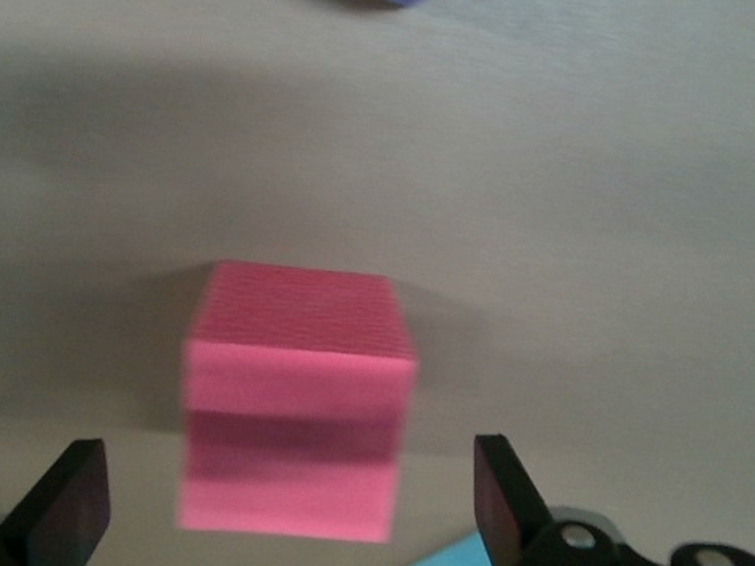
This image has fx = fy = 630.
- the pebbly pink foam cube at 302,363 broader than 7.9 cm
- No.
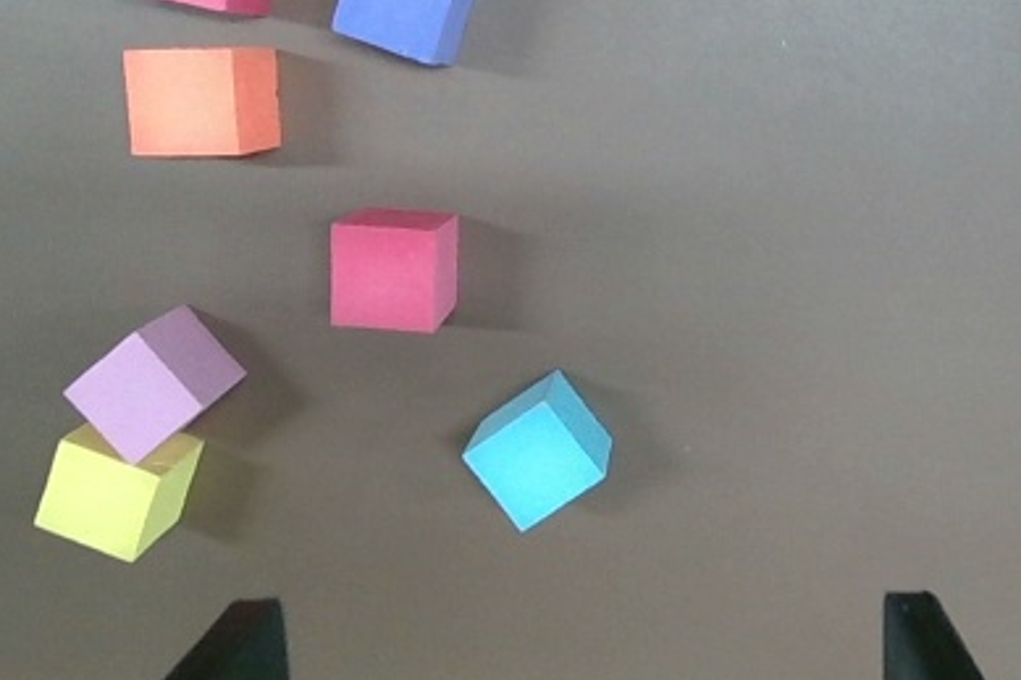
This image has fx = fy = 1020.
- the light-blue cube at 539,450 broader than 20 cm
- No.
